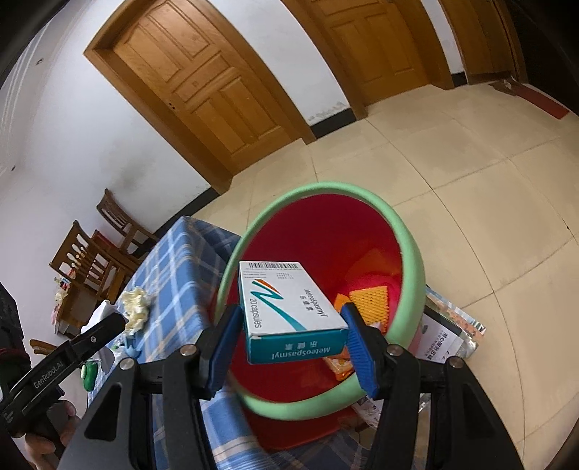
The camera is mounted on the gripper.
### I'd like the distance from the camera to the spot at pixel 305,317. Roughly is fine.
10 centimetres.

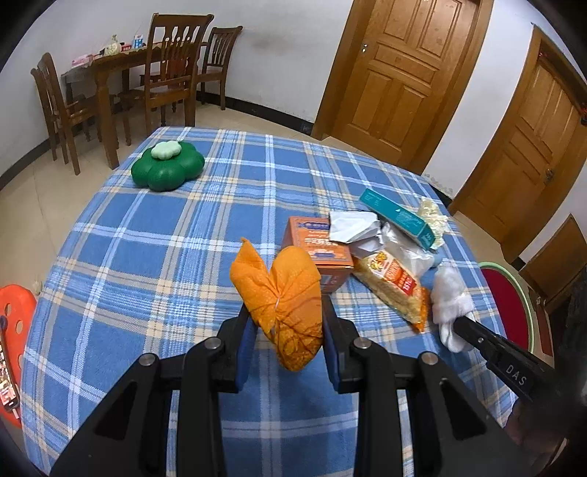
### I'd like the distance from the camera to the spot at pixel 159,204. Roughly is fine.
22 centimetres.

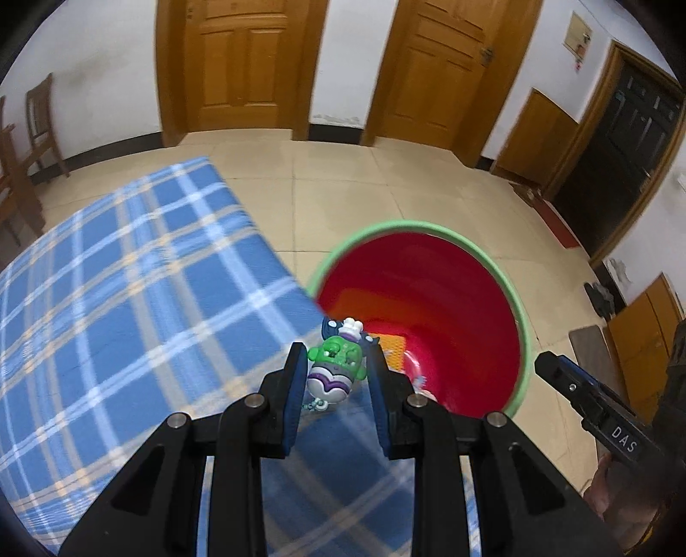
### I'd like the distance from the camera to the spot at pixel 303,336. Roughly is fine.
17 centimetres.

